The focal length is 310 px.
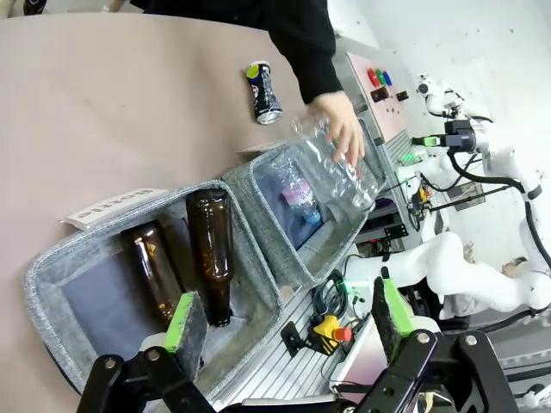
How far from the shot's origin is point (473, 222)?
3.225 meters

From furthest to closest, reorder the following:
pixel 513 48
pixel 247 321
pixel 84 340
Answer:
1. pixel 513 48
2. pixel 247 321
3. pixel 84 340

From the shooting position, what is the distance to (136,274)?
35.6 centimetres

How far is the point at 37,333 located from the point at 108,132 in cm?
26.9

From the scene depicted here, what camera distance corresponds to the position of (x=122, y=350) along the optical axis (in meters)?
0.313

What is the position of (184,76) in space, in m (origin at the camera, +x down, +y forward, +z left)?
(-0.239, 0.503, 0.161)

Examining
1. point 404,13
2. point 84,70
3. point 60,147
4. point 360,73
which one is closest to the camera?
point 60,147

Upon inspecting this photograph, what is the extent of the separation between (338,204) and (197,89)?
0.392m

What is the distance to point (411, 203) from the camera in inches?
82.76

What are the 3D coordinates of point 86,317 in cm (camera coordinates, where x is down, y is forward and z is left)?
(11.9, 29.2, 21.2)

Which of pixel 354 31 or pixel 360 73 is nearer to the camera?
pixel 360 73

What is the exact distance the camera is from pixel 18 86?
27.1cm

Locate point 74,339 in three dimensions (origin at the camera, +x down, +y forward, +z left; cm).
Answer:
(13.8, 26.8, 21.7)

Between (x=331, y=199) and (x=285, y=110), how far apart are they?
24.3cm

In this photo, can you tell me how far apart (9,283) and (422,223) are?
7.961 ft

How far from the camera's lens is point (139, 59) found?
432mm

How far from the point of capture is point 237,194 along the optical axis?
463 mm

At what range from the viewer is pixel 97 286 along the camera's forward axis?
31.3 cm

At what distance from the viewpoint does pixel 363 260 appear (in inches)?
39.42

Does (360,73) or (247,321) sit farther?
(360,73)

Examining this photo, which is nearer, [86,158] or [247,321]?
[86,158]

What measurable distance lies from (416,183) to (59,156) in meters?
2.190

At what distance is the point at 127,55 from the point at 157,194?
255 millimetres
